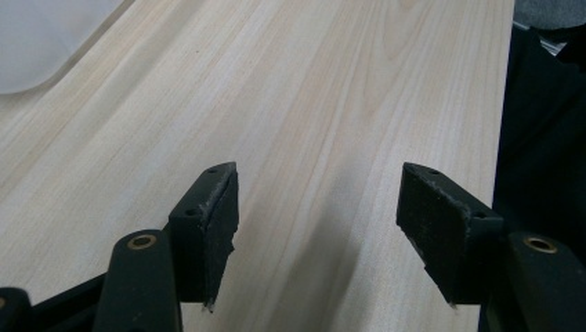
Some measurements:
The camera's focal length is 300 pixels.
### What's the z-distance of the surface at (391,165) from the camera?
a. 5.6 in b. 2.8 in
a

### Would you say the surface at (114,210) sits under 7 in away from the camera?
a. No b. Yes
b

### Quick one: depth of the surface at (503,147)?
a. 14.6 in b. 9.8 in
b

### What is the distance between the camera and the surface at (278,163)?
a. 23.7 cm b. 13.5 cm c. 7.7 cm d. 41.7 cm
b

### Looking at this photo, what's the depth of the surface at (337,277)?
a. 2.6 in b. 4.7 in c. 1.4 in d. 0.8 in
b

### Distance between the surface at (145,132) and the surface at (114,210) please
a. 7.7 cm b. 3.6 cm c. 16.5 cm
b

